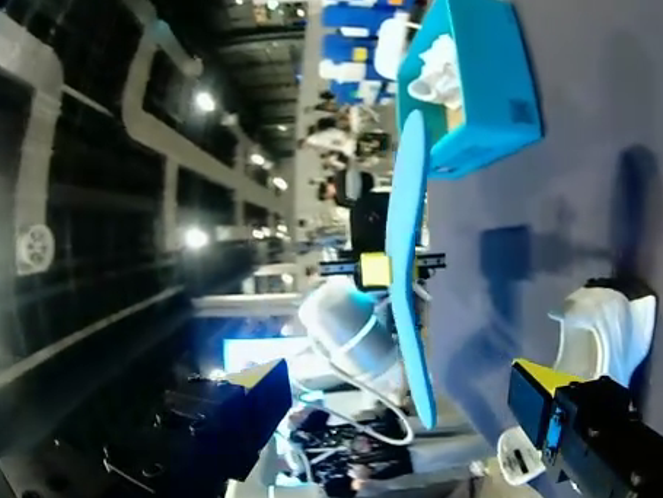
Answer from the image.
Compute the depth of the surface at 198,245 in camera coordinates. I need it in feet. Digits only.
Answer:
19.7
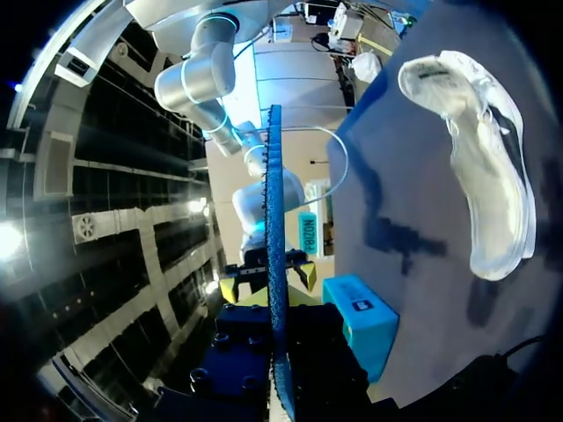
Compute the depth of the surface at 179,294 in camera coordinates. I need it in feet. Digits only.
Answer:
15.7
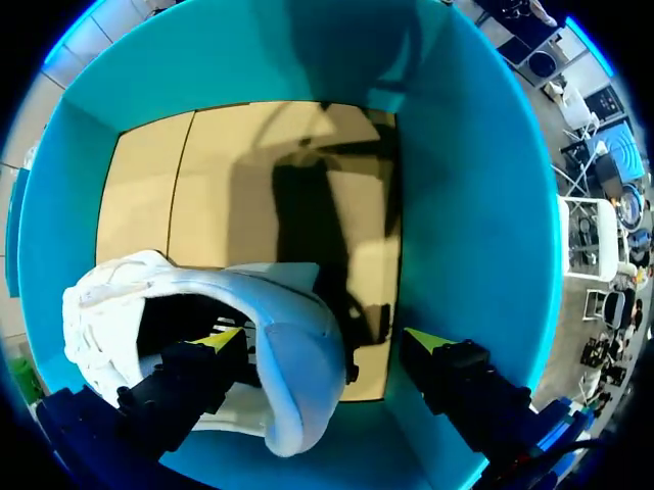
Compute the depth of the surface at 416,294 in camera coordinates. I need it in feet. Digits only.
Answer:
0.5
